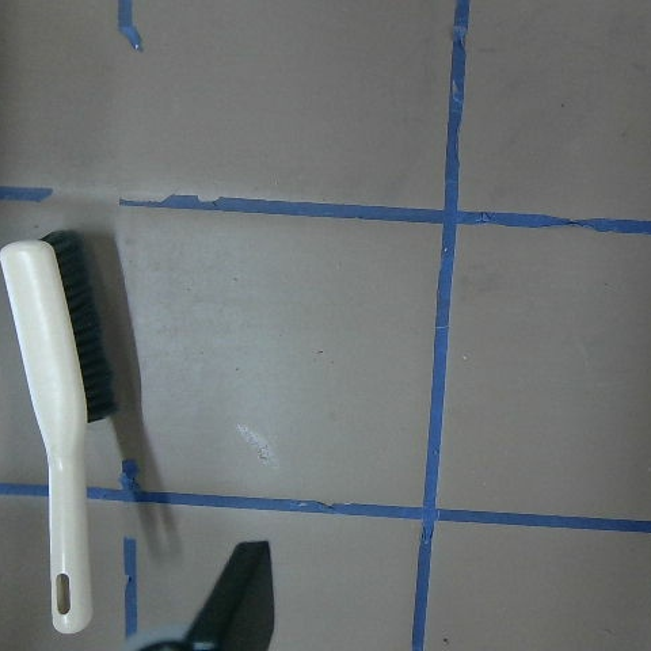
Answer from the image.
### What lateral correction lines the TCP up with the brush handle at (67, 487)? Report lengths in meters. Tell me briefly.
From here, 0.258m left.

